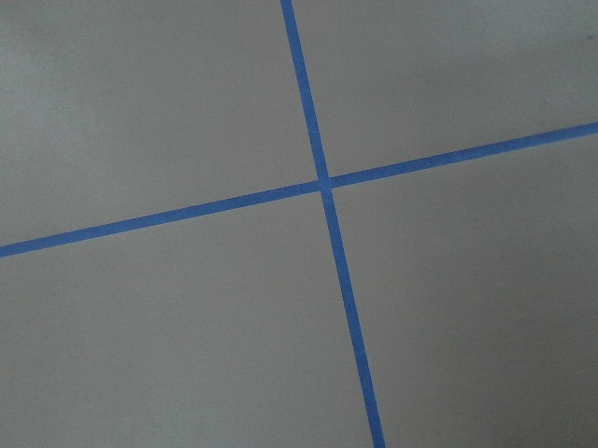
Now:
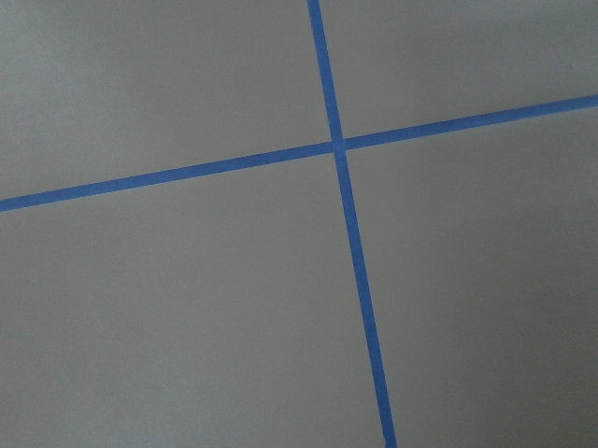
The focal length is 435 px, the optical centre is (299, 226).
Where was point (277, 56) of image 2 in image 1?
[263, 101]
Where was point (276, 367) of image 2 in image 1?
[270, 401]
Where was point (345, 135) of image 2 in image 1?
[330, 174]
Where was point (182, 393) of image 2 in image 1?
[180, 429]
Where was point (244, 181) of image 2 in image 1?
[235, 221]
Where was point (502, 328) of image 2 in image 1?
[490, 356]
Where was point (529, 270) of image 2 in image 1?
[514, 299]
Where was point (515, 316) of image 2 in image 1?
[502, 345]
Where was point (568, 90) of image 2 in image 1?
[543, 124]
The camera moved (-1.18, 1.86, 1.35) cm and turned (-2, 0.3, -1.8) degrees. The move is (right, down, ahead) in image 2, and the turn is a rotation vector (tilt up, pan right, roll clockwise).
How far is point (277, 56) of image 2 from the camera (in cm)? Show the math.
In image 1: (263, 101)
Lens distortion: small
Without the rotation = (263, 101) rotated by (2, -0.3, 1.8) degrees = (265, 83)
Shift in y = 83 - 56 = 27 px
Pixels from centre = 83 - 226 = -143 px
Depth = (focal length * move down - pixels from centre * move ahead) / shift = (435 * 1.86 - (-143) * 1.35) / 27 = (809.1 - (-193.05)) / 27 = 1002.15 / 27 = 37.1 cm
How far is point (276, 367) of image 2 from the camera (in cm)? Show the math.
In image 1: (270, 401)
Lens distortion: small
Without the rotation = (270, 401) rotated by (2, -0.3, 1.8) degrees = (263, 383)
Shift in y = 383 - 367 = 16 px
Pixels from centre = 383 - 226 = 157 px
Depth = (focal length * move down - pixels from centre * move ahead) / shift = (435 * 1.86 - 157 * 1.35) / 16 = (809.1 - 211.95) / 16 = 597.15 / 16 = 37.3 cm
